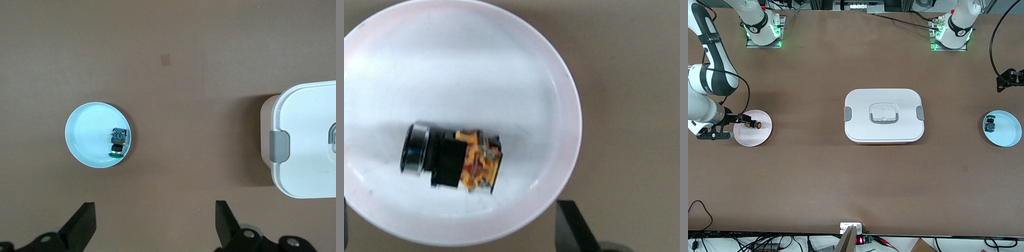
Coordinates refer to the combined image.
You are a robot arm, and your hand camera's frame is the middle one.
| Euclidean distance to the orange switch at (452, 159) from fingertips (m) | 0.075 |
